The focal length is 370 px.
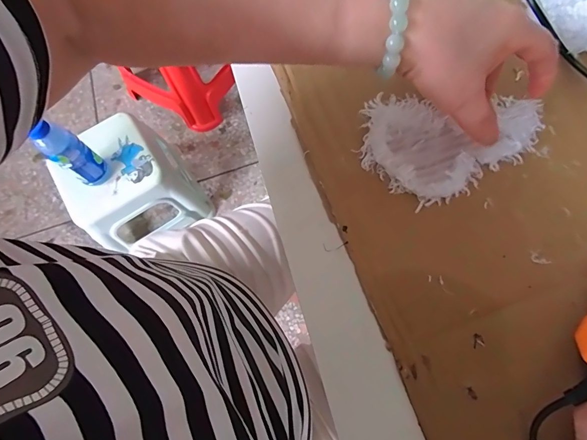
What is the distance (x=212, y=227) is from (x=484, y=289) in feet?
1.121

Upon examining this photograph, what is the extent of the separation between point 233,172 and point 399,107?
94.9 centimetres

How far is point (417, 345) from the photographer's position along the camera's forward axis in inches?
9.60

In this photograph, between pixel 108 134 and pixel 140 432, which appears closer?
pixel 140 432

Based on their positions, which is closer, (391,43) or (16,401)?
(16,401)

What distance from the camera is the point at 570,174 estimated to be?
0.270 metres

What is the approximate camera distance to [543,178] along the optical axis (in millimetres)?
271

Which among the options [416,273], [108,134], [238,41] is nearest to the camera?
[238,41]

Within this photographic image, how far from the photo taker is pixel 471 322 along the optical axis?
9.66 inches

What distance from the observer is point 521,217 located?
0.868 ft

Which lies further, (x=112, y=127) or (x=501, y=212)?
(x=112, y=127)

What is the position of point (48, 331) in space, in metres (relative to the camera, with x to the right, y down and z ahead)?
(-0.098, 0.044, 0.151)

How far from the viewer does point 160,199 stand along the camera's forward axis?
943 millimetres

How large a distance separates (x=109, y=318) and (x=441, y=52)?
21.9 centimetres

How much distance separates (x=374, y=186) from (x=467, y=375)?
0.143 metres

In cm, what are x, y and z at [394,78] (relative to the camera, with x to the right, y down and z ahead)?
(8.0, -11.2, 28.9)

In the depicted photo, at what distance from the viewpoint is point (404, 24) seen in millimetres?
196

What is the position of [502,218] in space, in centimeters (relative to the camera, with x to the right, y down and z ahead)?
(15.3, -0.1, 26.5)

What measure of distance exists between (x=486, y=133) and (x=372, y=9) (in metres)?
0.117

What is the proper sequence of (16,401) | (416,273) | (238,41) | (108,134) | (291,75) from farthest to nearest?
(108,134), (291,75), (416,273), (238,41), (16,401)

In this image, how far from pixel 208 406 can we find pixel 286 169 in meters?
0.177

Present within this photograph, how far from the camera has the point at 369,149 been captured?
0.287m

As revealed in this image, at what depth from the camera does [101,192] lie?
892mm
